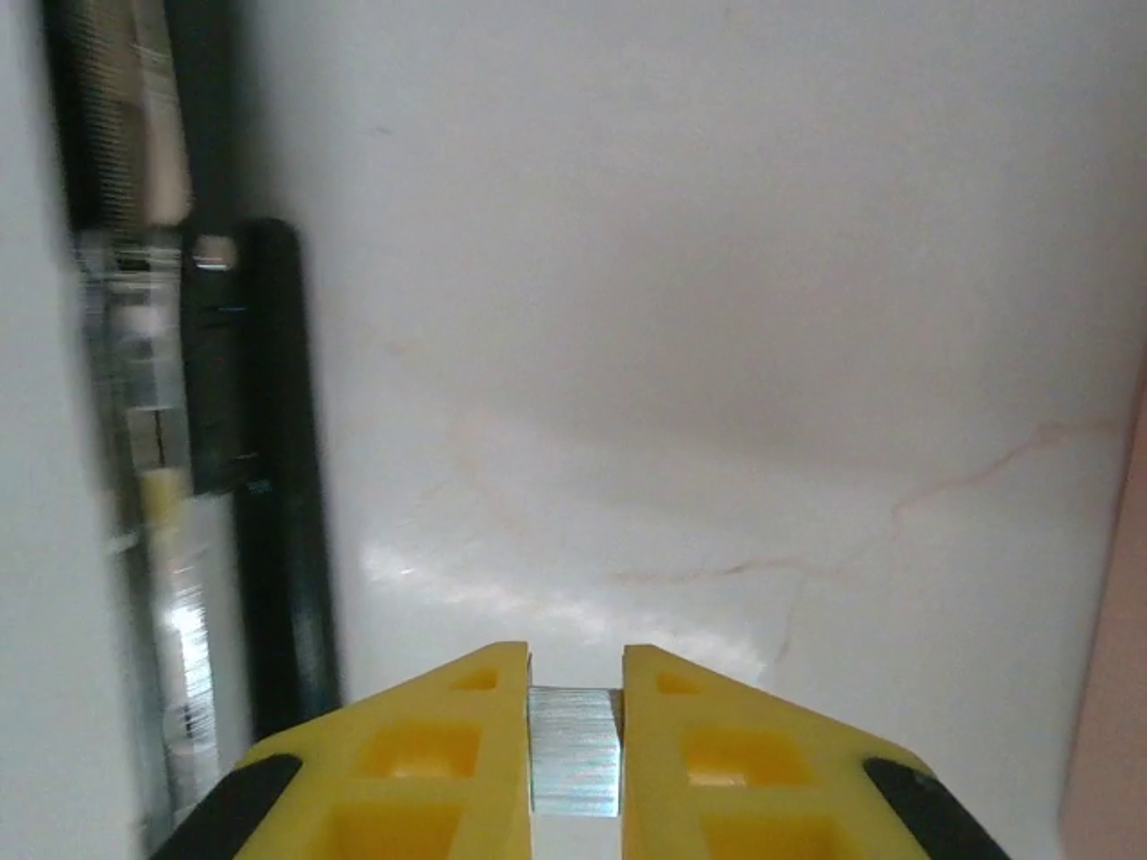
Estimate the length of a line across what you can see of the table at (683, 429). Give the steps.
Real size ≈ 14.9 cm
Edge pixels: (321, 429), (1128, 429)
Size in pixels = 1128 - 321 = 807 px
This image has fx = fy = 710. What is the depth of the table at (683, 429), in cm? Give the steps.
Distance from the camera = focal length * real size / size in pixels = 710 * 14.9 / 807 = 13.1 cm
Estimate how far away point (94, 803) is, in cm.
17.8
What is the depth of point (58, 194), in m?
0.114
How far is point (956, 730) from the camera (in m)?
0.138
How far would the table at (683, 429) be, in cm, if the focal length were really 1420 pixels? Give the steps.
Distance from the camera = focal length * real size / size in pixels = 1420 * 14.9 / 807 = 26.2 cm
